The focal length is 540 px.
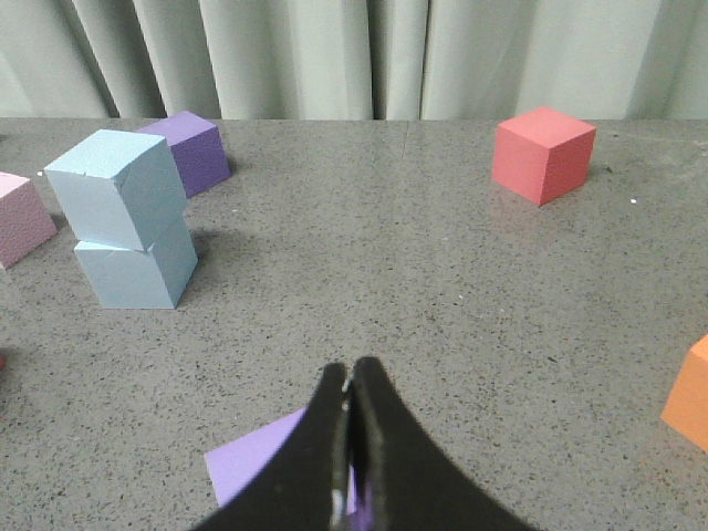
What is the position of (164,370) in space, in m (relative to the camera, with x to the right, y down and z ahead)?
(-0.130, 0.082, 0.383)

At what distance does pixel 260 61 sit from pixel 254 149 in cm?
12.7

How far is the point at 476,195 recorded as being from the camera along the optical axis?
521 mm

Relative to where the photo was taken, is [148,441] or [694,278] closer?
[148,441]

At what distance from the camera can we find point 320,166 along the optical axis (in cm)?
58.6

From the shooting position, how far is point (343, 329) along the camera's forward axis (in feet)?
1.31

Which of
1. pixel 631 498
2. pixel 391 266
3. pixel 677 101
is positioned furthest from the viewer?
pixel 677 101

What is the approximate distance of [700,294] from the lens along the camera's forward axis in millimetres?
401

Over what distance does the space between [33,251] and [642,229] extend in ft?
1.76

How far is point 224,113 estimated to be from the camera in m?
0.70

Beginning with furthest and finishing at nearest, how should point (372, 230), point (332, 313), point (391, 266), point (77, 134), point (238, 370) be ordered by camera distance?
point (77, 134) > point (372, 230) > point (391, 266) > point (332, 313) > point (238, 370)

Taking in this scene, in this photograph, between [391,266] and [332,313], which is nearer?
[332,313]

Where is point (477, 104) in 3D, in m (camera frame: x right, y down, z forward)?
(0.152, -0.177, 0.654)

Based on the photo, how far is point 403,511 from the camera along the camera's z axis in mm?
64

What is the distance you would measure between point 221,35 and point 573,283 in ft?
1.56

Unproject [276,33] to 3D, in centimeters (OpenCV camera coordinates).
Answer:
(-8.9, -26.3, 65.8)

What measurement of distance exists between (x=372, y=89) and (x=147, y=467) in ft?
1.61

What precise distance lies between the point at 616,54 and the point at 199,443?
0.56 m

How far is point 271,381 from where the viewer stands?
36.9 centimetres

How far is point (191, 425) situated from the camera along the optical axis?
347 millimetres

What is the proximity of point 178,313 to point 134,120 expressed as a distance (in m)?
0.39

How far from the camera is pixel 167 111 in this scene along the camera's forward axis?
2.356 ft

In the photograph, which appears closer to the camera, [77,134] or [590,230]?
[590,230]
